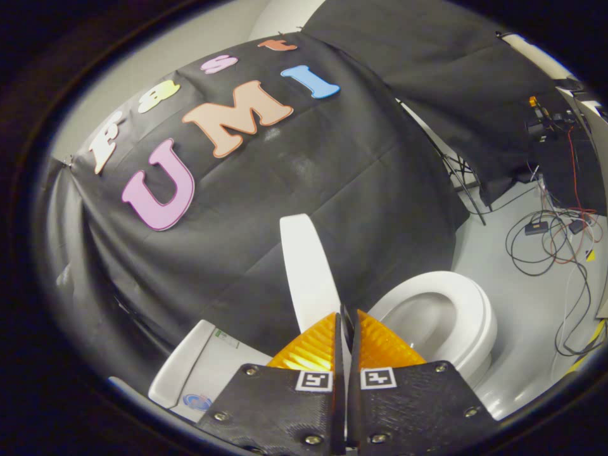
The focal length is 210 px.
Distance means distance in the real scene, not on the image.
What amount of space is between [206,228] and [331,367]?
667mm

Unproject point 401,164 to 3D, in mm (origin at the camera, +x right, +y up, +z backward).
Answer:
(390, 312, -758)

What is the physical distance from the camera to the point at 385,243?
738 millimetres

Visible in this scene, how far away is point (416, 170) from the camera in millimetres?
777

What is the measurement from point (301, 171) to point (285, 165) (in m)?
0.060

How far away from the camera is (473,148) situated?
0.805 metres

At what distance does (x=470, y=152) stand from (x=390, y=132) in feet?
1.881

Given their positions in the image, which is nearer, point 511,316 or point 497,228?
point 511,316

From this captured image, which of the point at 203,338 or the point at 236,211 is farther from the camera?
the point at 236,211

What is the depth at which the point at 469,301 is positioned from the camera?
237mm

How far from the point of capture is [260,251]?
2.190 ft

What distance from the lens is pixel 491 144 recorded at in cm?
71.7

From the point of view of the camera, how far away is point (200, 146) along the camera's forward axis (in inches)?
25.07

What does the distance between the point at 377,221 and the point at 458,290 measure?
0.485 meters

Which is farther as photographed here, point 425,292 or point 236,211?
point 236,211

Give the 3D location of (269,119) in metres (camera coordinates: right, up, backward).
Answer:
(-0.154, 0.472, -0.689)

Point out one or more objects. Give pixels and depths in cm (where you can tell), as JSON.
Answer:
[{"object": "cistern", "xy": [201, 367]}, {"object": "toilet seat", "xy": [474, 310], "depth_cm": 21.9}, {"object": "cables", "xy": [543, 247]}, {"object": "raised toilet lid", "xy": [309, 272]}]

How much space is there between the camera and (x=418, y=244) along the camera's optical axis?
0.772m
